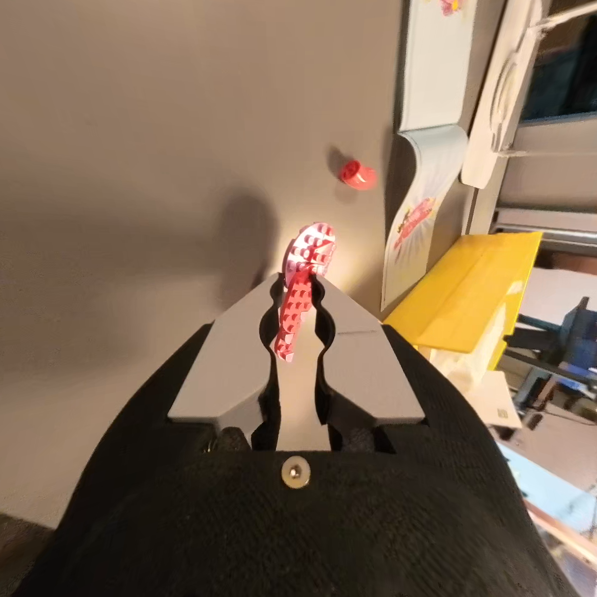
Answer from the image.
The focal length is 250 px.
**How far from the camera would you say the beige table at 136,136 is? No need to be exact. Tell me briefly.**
Along the camera's viewing axis, the beige table at 136,136 is 4 inches out.

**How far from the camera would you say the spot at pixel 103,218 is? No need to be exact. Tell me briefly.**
Along the camera's viewing axis, the spot at pixel 103,218 is 4 inches out.

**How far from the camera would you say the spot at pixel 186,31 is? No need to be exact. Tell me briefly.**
Along the camera's viewing axis, the spot at pixel 186,31 is 4 inches out.

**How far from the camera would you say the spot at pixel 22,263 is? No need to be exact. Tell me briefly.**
Along the camera's viewing axis, the spot at pixel 22,263 is 3 inches out.

